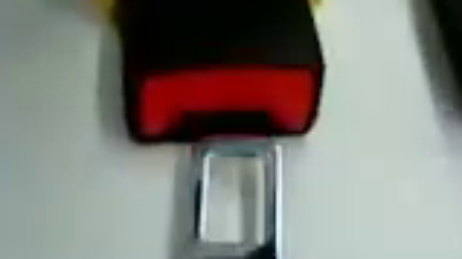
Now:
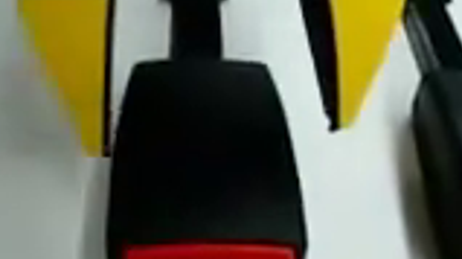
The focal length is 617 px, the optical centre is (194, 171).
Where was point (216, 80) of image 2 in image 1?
out of view
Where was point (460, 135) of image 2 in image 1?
out of view
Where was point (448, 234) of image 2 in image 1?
out of view
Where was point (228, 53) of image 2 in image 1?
out of view
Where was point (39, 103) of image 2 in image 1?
out of view
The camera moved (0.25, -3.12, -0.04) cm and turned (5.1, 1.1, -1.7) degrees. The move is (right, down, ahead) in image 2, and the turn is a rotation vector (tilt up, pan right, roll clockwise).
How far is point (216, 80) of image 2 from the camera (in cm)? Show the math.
In image 1: out of view, so can't triangulate
Depth ≈ 17.8 cm
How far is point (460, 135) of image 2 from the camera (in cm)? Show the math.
In image 1: out of view, so can't triangulate
Depth ≈ 16.8 cm
